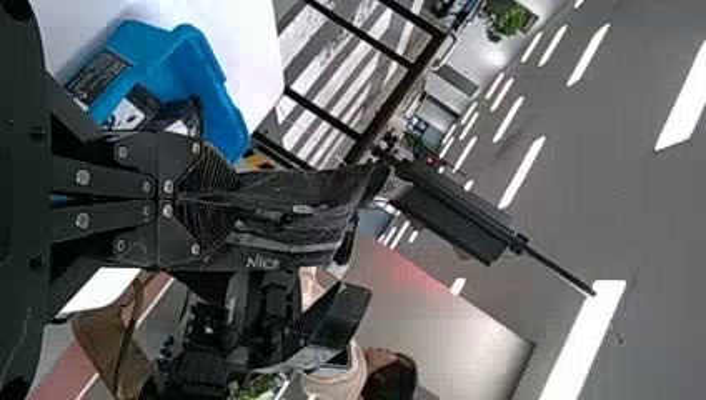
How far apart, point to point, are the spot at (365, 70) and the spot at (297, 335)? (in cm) 521 centimetres
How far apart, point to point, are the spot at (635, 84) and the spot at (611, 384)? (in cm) 328 centimetres
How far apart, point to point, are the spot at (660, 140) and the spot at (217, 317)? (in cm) 358 centimetres
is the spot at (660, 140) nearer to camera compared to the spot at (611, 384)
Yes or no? no
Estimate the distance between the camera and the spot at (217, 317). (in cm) 33 centimetres
